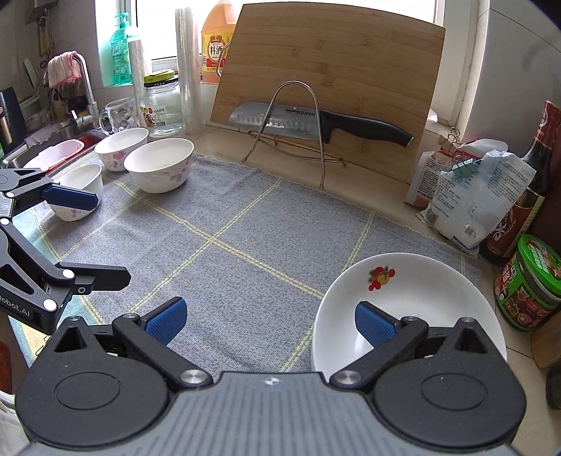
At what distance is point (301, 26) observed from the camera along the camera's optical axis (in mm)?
307

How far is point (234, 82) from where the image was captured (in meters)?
0.39

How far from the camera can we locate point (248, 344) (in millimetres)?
207

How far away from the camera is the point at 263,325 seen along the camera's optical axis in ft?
0.72

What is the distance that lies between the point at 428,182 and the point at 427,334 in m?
0.33

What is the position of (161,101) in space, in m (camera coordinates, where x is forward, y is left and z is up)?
(0.475, 0.240, 0.301)

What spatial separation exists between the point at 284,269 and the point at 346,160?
189mm

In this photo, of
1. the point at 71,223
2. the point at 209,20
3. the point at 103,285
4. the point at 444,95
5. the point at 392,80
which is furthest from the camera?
the point at 209,20

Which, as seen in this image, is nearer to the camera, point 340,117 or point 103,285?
point 103,285

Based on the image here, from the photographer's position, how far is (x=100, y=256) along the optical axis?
0.883 feet

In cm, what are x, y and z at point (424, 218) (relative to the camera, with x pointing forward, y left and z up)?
(33.4, -22.5, 3.1)

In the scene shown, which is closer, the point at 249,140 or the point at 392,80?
the point at 392,80

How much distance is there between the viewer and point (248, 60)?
367 mm

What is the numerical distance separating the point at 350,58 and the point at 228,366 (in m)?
0.40

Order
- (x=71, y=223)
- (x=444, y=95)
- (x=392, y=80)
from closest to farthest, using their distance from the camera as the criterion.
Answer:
(x=392, y=80), (x=71, y=223), (x=444, y=95)

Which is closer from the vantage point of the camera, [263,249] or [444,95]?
[263,249]

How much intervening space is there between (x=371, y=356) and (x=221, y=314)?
18.1cm

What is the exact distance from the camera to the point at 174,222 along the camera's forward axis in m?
0.31

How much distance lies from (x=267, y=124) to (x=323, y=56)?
142mm

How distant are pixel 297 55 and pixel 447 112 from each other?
0.30 meters

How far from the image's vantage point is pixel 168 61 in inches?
25.14

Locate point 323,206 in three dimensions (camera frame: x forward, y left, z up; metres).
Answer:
(0.346, -0.071, 0.044)

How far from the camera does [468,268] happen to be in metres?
0.27
